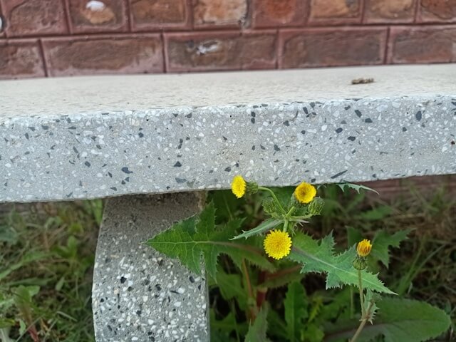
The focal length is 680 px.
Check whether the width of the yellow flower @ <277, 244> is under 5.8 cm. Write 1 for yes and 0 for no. 1
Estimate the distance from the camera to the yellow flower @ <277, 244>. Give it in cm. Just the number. 64.1
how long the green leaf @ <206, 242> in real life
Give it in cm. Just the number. 13.0
